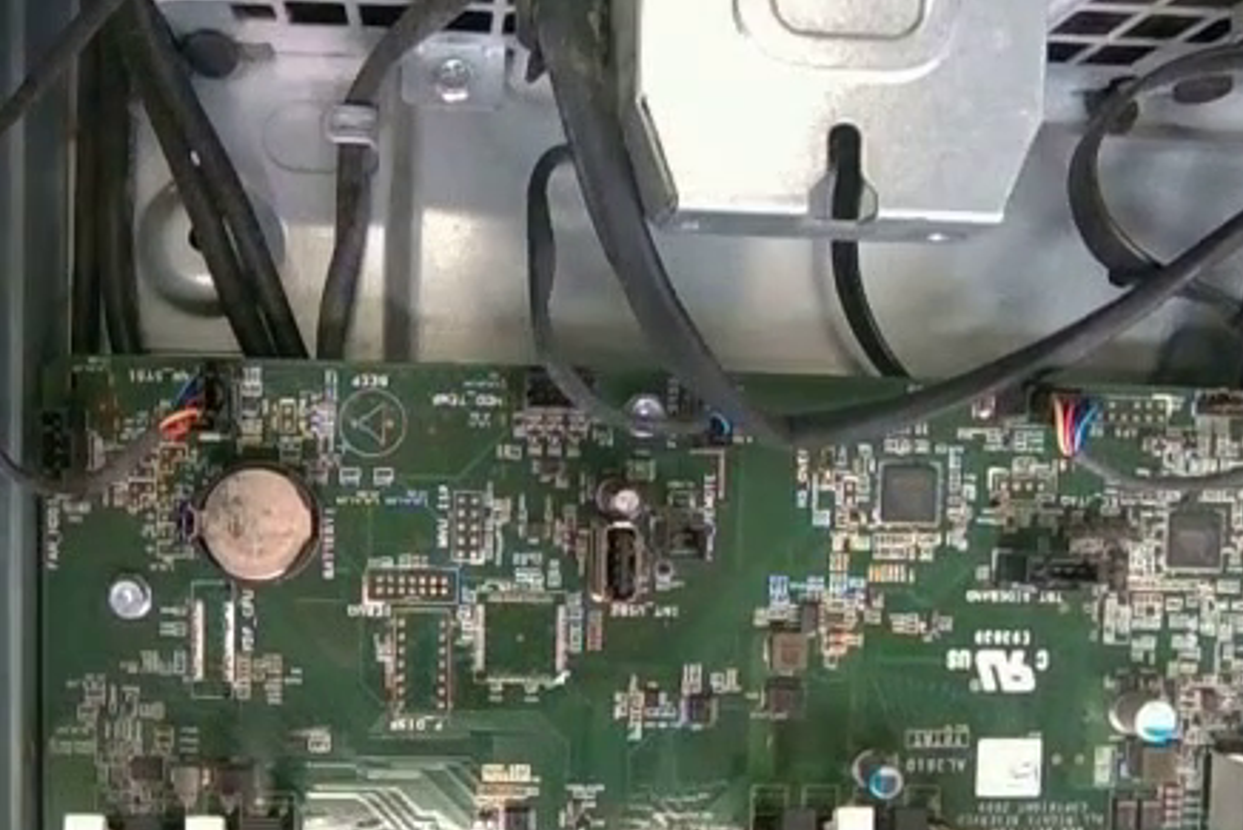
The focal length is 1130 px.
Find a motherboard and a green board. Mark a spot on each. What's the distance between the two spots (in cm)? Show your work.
Motherboard: at (982, 765), depth ~ 22.2 cm
Green board: at (930, 606), depth ~ 21.9 cm
Difference in the image plane ~ 3.4 cm
Depth difference = 22.2 - 21.9 = 0.3 cm
Total distance = sqrt(difference in the image plane**2 + depth difference**2) = sqrt(3.4**2 + 0.3**2) = 3.4 cm
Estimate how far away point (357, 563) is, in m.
0.212
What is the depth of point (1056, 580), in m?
0.217
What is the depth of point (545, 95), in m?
0.224
